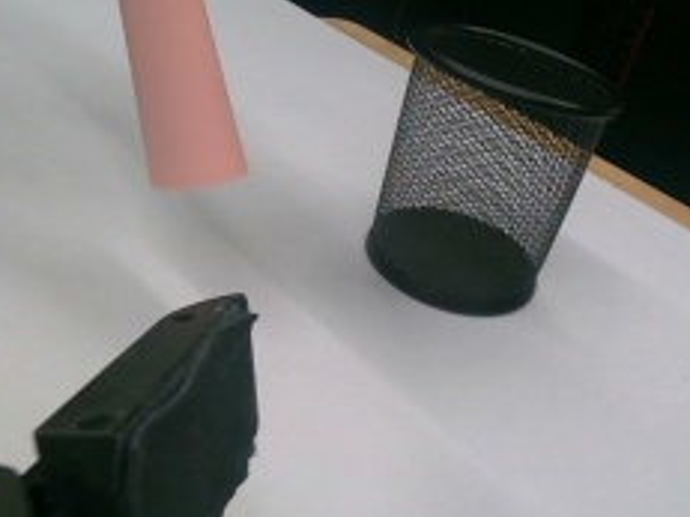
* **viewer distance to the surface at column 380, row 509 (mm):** 186
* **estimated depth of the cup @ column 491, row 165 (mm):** 241
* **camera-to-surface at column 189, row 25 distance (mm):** 210
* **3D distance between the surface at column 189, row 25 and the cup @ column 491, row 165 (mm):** 112
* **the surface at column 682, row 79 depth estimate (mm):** 1600
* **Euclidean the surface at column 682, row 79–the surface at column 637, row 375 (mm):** 1623
